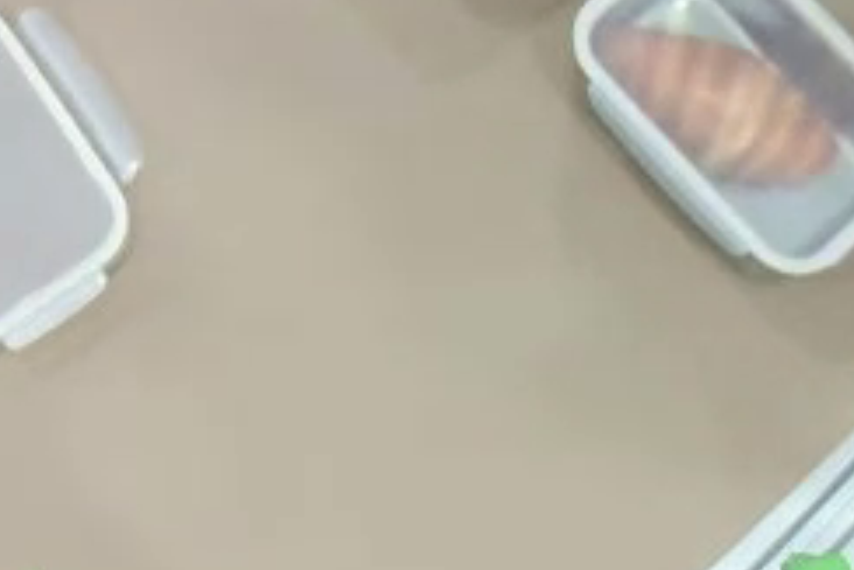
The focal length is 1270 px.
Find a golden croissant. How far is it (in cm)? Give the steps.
Location: (715, 99)
Endpoints: (650, 29), (801, 180)
Size in the image = sqrt((801 - 650)^2 + (180 - 29)^2) = 214 px
True size ≈ 12.3 cm
Depth = focal length * true size / size in the image = 1270 * 12.3 / 214 = 73.0 cm
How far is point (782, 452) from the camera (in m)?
0.67
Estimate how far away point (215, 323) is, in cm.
67.0
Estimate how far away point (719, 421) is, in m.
0.67
